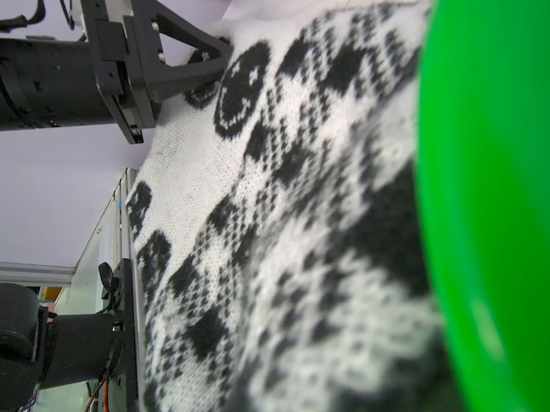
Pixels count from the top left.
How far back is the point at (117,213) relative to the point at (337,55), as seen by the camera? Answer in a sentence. It's 34.8cm deeper.
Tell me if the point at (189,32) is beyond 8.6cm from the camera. Yes
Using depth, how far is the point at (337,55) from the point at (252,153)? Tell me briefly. approx 7.0cm
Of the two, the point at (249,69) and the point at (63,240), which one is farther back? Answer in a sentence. I think the point at (63,240).
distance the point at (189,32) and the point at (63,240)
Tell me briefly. Estimated: 58.1cm.
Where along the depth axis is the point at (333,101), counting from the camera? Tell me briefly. Looks like 10.8cm.
